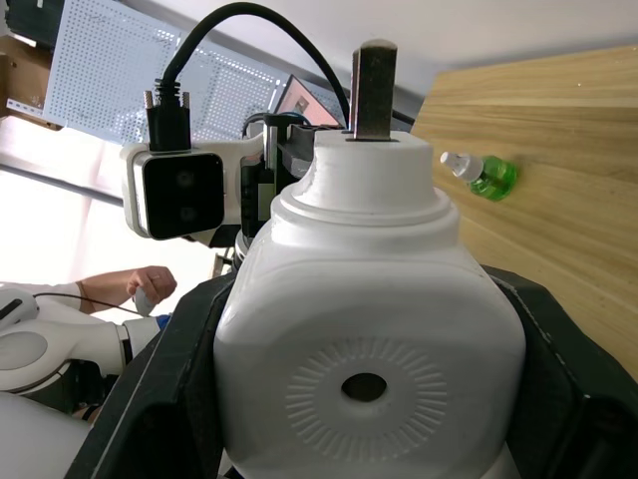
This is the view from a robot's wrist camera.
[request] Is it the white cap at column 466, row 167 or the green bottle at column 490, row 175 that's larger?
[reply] The green bottle
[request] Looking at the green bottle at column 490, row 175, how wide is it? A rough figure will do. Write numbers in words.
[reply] Thirty-five millimetres
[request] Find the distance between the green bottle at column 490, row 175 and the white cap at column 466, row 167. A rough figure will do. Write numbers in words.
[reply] Twenty-seven millimetres
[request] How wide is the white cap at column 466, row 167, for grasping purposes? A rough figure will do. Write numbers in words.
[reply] Twenty-four millimetres
